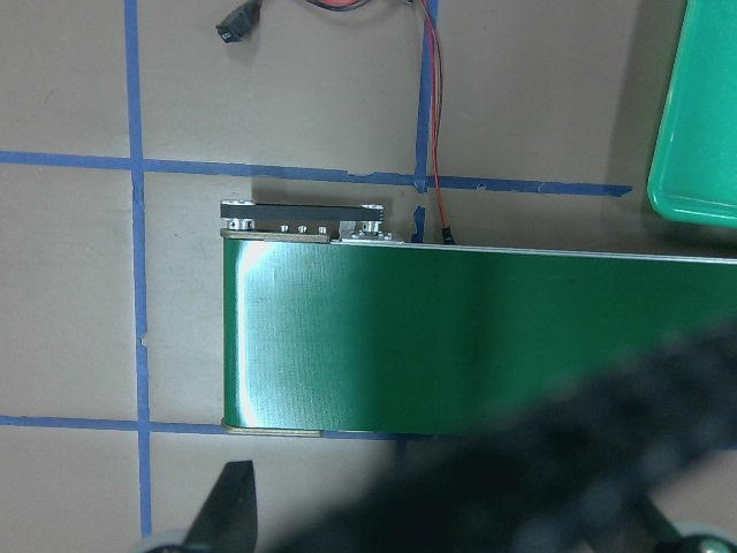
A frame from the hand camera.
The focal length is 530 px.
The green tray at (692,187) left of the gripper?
no
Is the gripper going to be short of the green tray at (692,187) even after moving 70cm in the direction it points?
no
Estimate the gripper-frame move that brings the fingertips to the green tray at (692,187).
right by 27.0cm, up by 10.5cm, forward by 31.8cm
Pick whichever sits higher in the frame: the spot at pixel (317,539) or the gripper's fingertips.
the gripper's fingertips
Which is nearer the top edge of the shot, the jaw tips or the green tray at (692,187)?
the green tray at (692,187)
